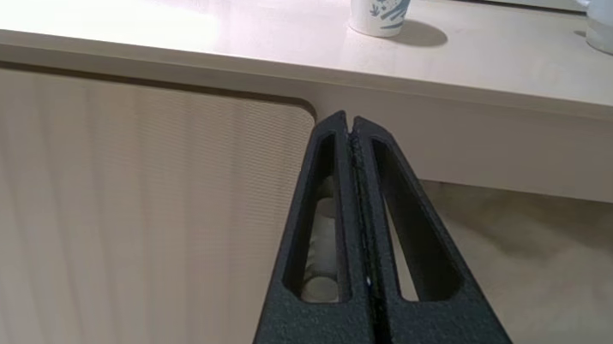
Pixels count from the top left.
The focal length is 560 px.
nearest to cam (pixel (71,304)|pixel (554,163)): Pixel (554,163)
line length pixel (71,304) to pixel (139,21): 34.3 cm
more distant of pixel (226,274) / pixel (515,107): Pixel (226,274)
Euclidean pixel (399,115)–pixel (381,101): 2.2 cm
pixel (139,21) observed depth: 50.6 cm
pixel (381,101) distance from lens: 48.9 cm
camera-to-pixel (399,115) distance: 49.6 cm
